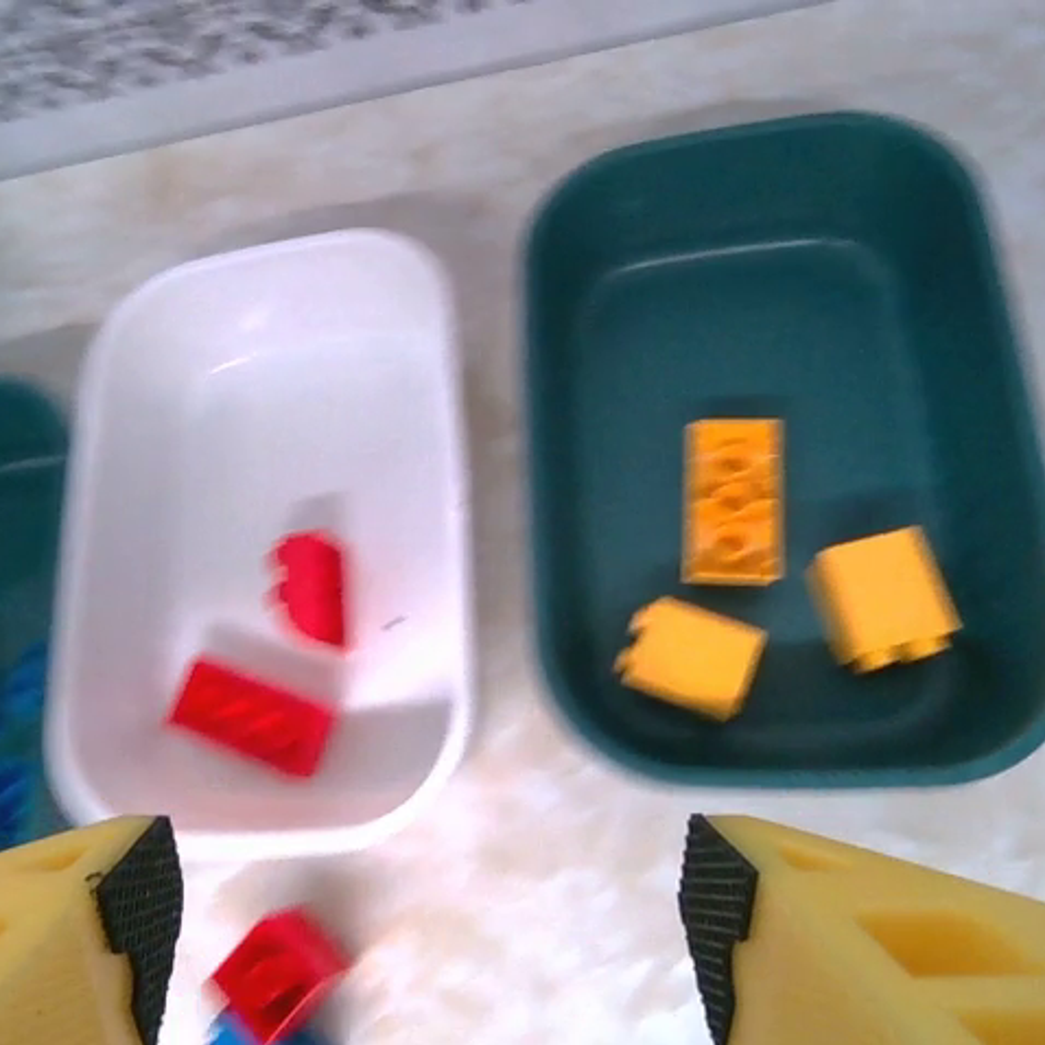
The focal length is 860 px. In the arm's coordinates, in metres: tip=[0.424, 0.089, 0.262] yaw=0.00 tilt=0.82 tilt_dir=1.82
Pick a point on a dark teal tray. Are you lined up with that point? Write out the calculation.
Dark teal tray: pixel (779, 241)
Spot straight below the gripper: (602, 837)
Gap right in the image ≈ 0.094 m
Gap up in the image ≈ 0.243 m
Image right, in the arm's axes = (cos(yaw), sin(yaw)) = (cos(0.00), sin(0.00)) = (1.000, 0.000)
Image up, in the arm's axes = (-sin(yaw), cos(yaw)) = (0.000, 1.000)
Move = gap right · image right + gap up · image up = 0.094 · (1.000, 0.000) + 0.243 · (0.000, 1.000) = (0.094, 0.243) m
Target = tip + move = (0.424, 0.089) + (0.094, 0.243) = (0.518, 0.332) m
Distance to move = √(0.094² + 0.243²) = 0.261 m
Lined up (within 0.02 m)? 0.261 ≥ 0.02, so no
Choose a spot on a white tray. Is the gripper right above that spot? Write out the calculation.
White tray: pixel (252, 350)
Spot straight below the gripper: (602, 837)
Gap right in the image ≈ -0.150 m
Gap up in the image ≈ 0.223 m
Image right, in the arm's axes = (cos(yaw), sin(yaw)) = (cos(0.00), sin(0.00)) = (1.000, 0.000)
Image up, in the arm's axes = (-sin(yaw), cos(yaw)) = (0.000, 1.000)
Move = gap right · image right + gap up · image up = -0.150 · (1.000, 0.000) + 0.223 · (0.000, 1.000) = (-0.150, 0.223) m
Target = tip + move = (0.424, 0.089) + (-0.150, 0.223) = (0.274, 0.312) m
Distance to move = √((-0.150)² + 0.223²) = 0.269 m
Lined up (within 0.02 m)? 0.269 ≥ 0.02, so no
